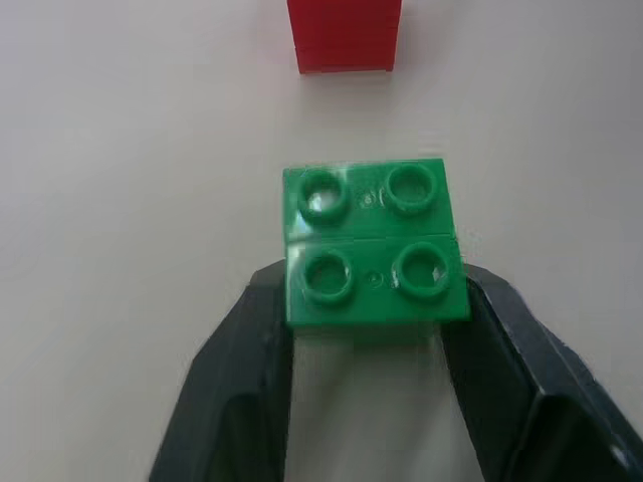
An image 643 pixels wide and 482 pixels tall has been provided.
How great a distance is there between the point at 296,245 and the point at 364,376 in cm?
3.8

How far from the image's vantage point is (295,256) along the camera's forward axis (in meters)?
0.079

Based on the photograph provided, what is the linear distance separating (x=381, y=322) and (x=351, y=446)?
0.117 ft

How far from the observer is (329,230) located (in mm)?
78

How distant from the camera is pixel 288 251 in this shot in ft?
0.261

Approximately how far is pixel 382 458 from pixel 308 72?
117mm

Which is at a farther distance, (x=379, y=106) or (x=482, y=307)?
(x=379, y=106)

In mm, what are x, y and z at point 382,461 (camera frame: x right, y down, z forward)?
(14, 49, 88)

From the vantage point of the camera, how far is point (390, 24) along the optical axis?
0.118 metres

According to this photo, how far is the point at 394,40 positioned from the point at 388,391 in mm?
103

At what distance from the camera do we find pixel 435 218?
2.98 inches

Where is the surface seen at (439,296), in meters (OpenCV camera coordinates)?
(0.022, 0.010, 0.073)

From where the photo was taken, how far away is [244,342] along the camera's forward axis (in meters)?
0.066

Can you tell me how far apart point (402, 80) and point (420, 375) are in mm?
93

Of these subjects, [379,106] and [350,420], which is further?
[379,106]

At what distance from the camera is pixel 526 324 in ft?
0.221

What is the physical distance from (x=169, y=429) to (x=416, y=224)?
5.4 centimetres

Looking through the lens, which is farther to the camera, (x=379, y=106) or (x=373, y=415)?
(x=379, y=106)

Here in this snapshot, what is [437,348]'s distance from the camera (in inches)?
3.74

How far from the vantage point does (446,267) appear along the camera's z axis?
0.074 meters

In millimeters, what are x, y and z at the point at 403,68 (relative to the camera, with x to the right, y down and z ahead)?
(27, -58, 132)
